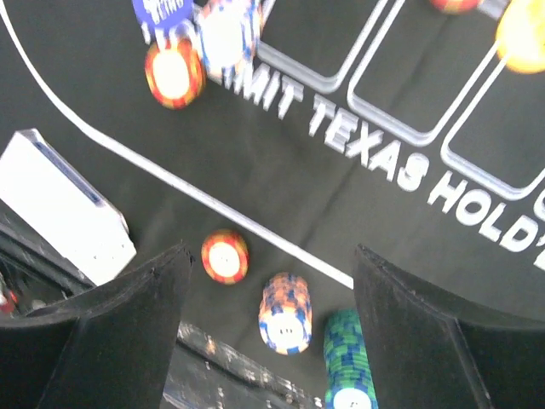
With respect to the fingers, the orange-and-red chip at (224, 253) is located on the left.
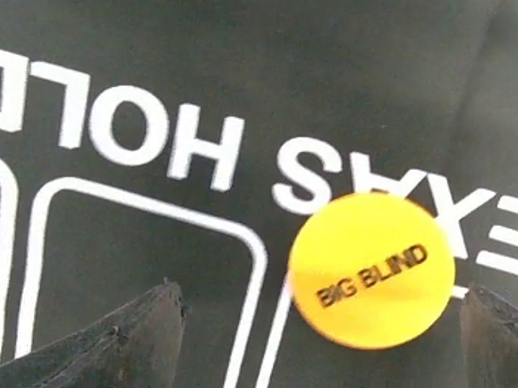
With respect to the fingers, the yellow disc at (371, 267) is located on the right.
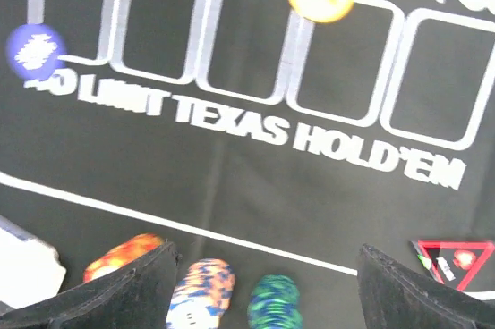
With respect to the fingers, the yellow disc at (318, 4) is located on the right.
